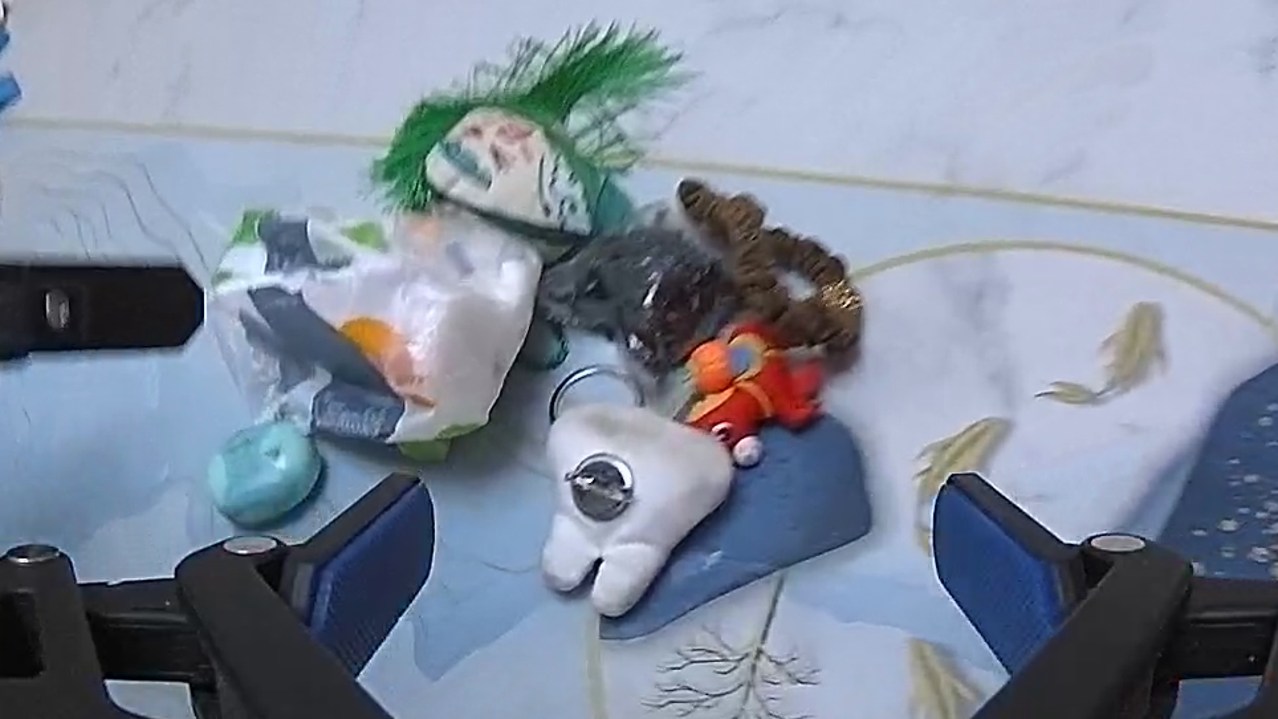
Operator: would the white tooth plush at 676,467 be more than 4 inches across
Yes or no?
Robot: no
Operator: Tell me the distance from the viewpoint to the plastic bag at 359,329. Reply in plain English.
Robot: That's 10.4 inches.
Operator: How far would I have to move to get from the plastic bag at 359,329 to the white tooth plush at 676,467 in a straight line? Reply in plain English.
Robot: Somewhere around 3.7 inches.
